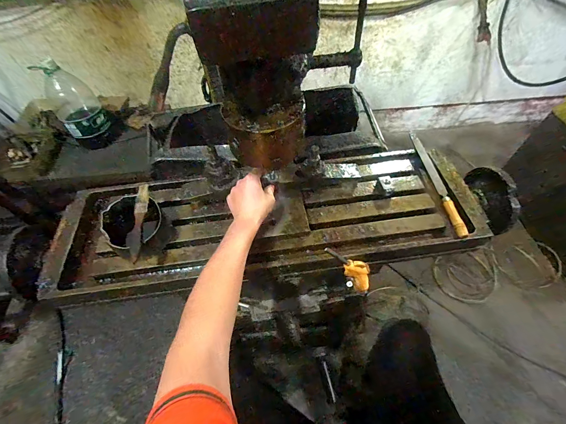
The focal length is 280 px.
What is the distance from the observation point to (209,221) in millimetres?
561

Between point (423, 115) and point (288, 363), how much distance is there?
1899 mm

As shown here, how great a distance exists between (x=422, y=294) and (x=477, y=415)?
19.86 inches

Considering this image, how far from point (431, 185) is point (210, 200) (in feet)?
1.522

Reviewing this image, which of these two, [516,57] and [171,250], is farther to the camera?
[516,57]

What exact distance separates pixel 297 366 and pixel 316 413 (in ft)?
0.296

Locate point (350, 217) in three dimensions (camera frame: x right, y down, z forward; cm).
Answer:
(13.1, 1.0, 54.5)

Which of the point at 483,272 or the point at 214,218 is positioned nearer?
the point at 214,218

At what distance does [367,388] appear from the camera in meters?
0.638

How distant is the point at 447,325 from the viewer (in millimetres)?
1302

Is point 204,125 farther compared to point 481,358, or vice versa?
point 481,358

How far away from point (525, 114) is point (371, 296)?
1.754 metres

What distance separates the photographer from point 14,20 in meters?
1.293

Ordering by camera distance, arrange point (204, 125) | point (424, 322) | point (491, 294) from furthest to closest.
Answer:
point (491, 294) → point (424, 322) → point (204, 125)

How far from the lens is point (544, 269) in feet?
4.562

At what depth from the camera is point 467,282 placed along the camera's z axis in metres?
1.318

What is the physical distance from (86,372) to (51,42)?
153.1 centimetres

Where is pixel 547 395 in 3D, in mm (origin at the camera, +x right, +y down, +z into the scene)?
(1022, 712, 1086)

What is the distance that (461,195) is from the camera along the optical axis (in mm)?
568

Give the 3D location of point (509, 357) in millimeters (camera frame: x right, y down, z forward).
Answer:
(949, 611, 1177)

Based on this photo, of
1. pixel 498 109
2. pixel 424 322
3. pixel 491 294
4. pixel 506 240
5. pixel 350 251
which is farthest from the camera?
pixel 498 109

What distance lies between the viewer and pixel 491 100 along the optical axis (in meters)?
1.824

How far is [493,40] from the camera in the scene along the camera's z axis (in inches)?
55.98
